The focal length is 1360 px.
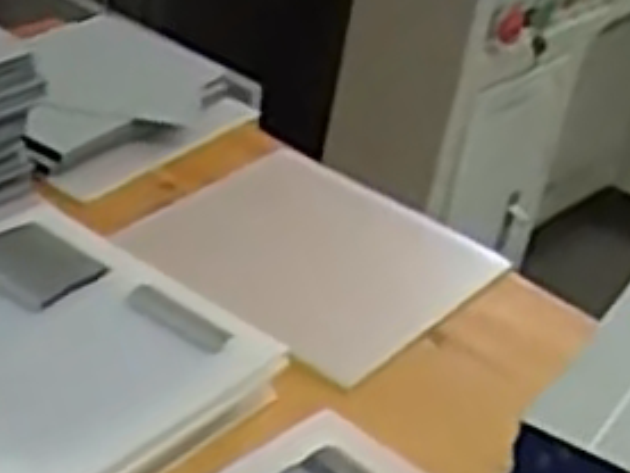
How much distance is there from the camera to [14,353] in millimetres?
567

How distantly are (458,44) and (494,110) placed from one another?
0.12m

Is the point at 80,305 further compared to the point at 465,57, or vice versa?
the point at 465,57

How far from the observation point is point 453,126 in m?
1.50

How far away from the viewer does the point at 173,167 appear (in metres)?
0.77

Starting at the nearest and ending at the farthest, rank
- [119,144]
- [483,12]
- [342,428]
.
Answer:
1. [342,428]
2. [119,144]
3. [483,12]

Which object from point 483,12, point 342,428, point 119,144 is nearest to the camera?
point 342,428

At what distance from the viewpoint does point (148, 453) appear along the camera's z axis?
543 millimetres

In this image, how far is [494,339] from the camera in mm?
684

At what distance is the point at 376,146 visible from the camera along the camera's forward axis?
156.5 cm

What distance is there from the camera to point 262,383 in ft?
1.95

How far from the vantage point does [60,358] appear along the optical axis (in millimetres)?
573

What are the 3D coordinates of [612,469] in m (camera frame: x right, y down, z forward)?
(0.109, 0.086, 0.515)

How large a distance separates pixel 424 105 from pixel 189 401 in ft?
3.22

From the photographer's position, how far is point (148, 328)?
600 mm

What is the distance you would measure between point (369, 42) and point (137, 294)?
951 mm

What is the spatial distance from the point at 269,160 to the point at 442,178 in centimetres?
78.7

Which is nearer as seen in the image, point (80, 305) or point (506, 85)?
point (80, 305)

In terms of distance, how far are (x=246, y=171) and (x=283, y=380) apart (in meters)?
0.19

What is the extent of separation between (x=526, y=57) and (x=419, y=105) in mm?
132

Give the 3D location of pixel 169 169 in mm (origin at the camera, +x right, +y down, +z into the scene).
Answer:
(-83, -38, 773)

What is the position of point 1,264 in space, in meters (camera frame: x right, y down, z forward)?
(-0.143, 0.013, 0.613)

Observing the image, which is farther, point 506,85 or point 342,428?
point 506,85
